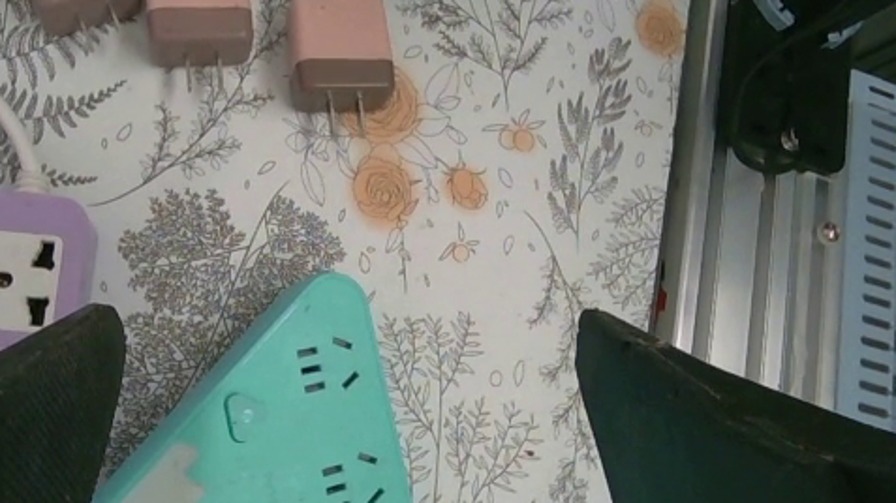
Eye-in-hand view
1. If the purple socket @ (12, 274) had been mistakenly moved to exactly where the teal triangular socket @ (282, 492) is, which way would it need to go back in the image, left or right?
left
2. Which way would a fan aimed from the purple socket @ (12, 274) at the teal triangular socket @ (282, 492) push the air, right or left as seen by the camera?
right
